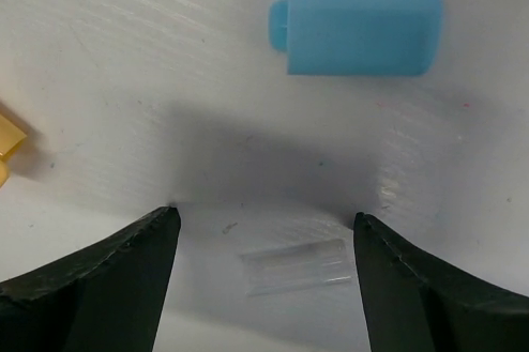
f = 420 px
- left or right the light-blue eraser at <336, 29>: Right.
